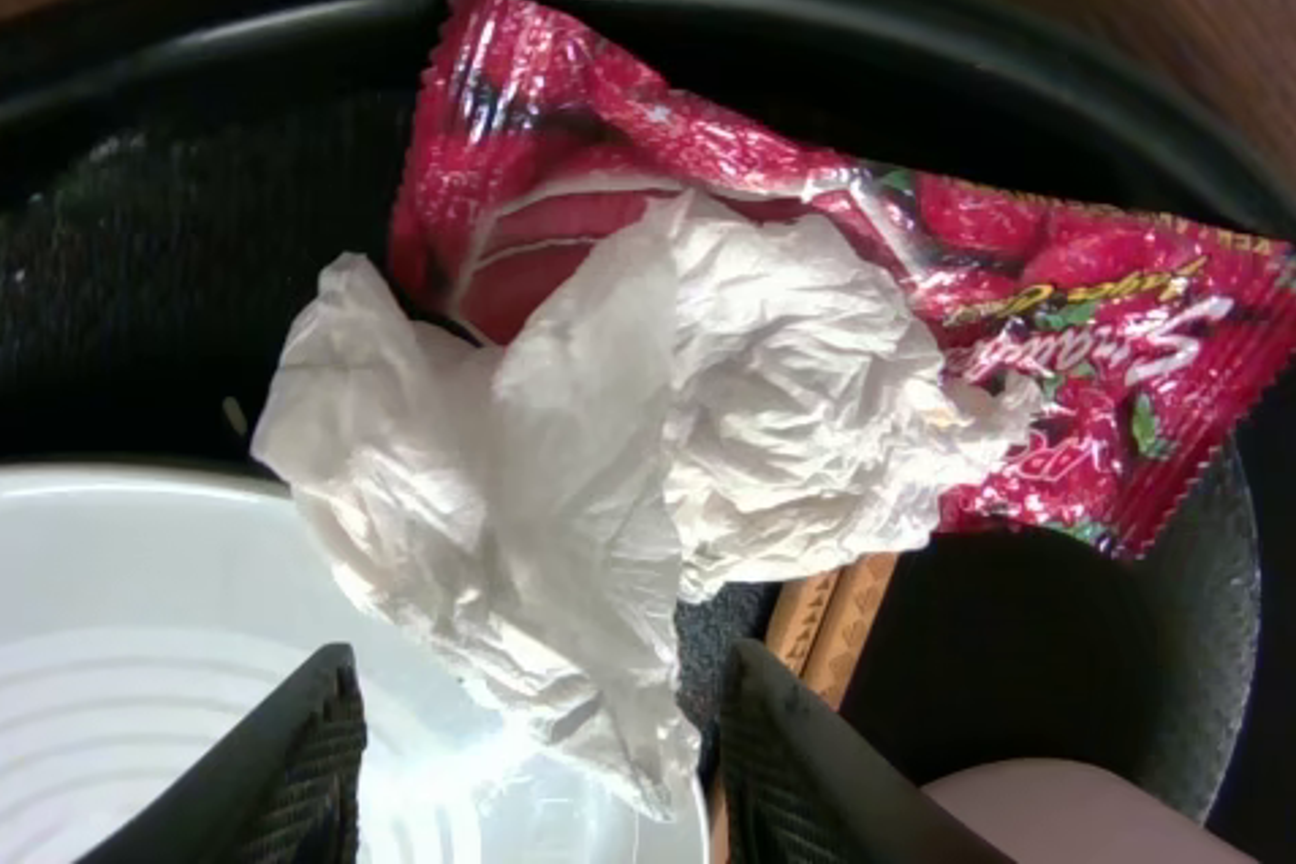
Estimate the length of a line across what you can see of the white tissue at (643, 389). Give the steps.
True size: about 6.1 cm
Opposite edges: (434, 648), (776, 226)
Size in pixels = sqrt((776 - 434)^2 + (648 - 226)^2) = 543 px
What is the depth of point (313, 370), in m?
0.101
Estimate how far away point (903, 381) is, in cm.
11.2
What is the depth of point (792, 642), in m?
0.154
